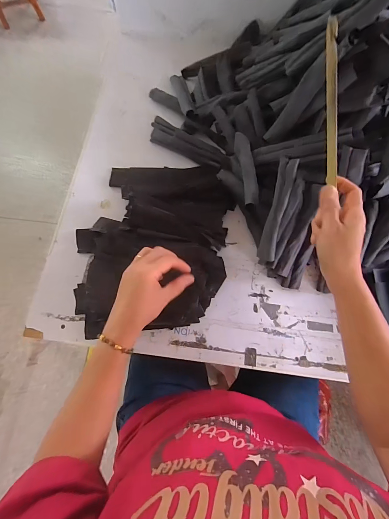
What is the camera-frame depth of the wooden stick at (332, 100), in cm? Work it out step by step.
Edge pixels: (331, 15), (331, 185)
Real span across the view: about 21.9 cm
Apparent span = 185 - 15 = 170 px
Focal length: about 270 px
Depth = focal length * real span / apparent span = 270 * 21.9 / 170 = 34.8 cm
